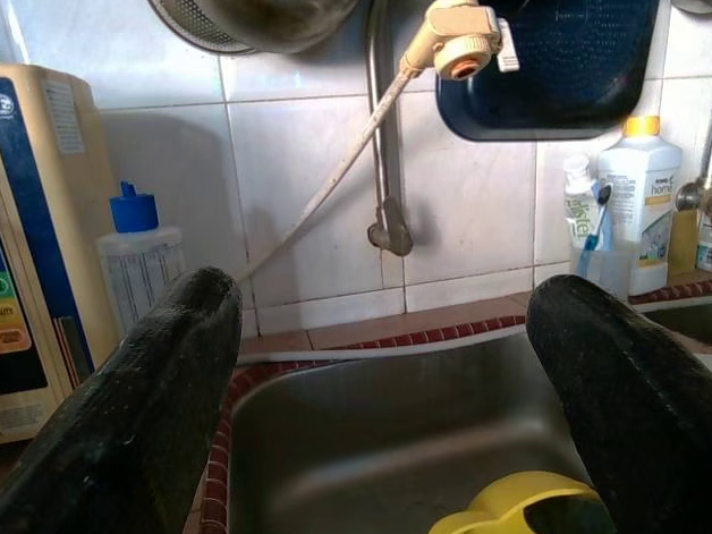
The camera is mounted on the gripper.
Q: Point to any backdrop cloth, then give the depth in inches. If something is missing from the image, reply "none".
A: none
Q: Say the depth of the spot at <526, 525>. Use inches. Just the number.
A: 9.3
